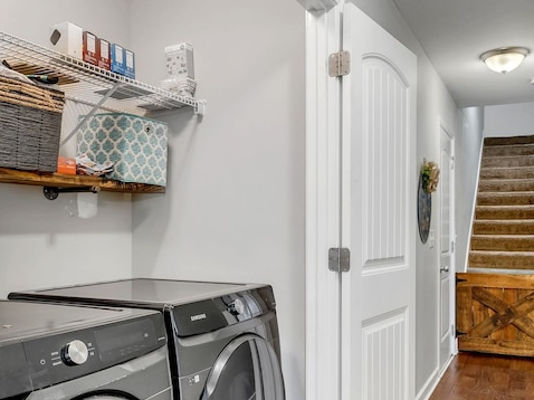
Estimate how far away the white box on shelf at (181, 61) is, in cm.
235.2
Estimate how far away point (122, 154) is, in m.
2.15
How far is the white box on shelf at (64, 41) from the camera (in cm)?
182.5
